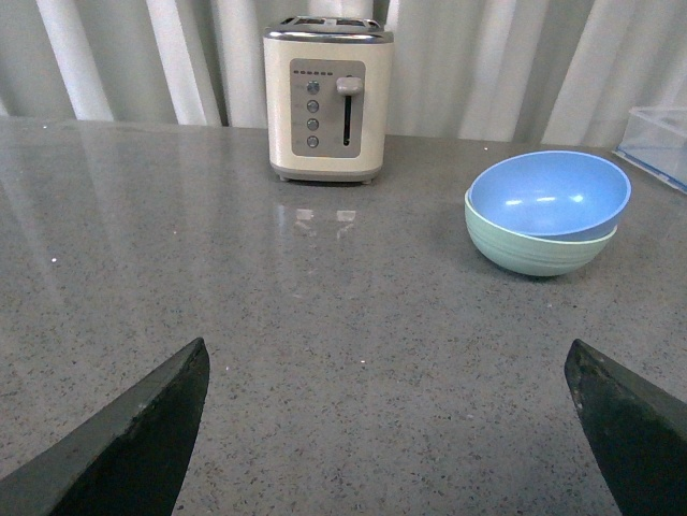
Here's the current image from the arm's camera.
depth of the surface at [589, 238]
Answer in m. Return JSON.
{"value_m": 0.358}

depth of the surface at [96, 166]
Answer in m. Return JSON.
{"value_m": 0.597}

depth of the surface at [319, 443]
Answer in m. Return JSON.
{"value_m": 0.243}

depth of the surface at [304, 441]
Answer in m. Return JSON.
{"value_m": 0.243}

depth of the surface at [99, 48]
Answer in m. Return JSON.
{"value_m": 0.709}

